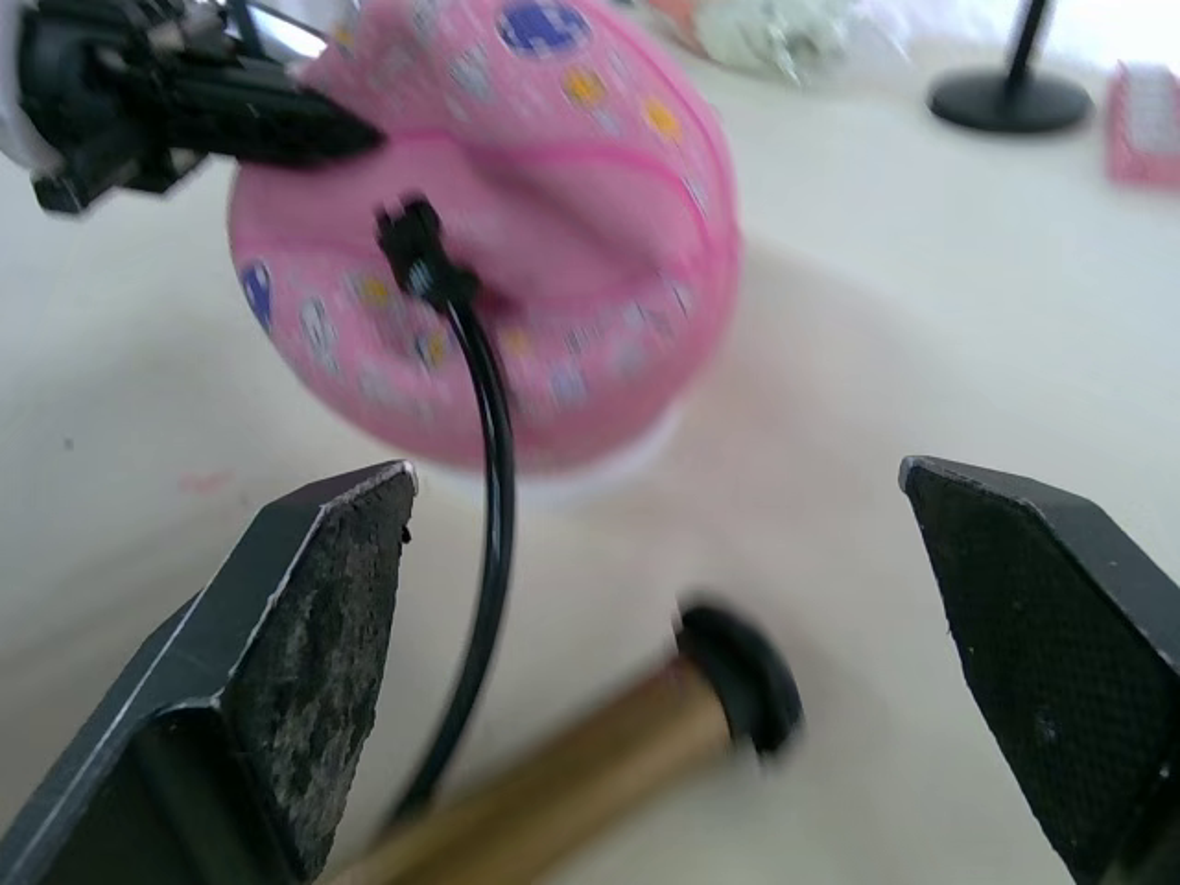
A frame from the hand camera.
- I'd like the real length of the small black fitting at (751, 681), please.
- 4.1 centimeters
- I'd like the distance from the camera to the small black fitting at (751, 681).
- 19.0 centimeters
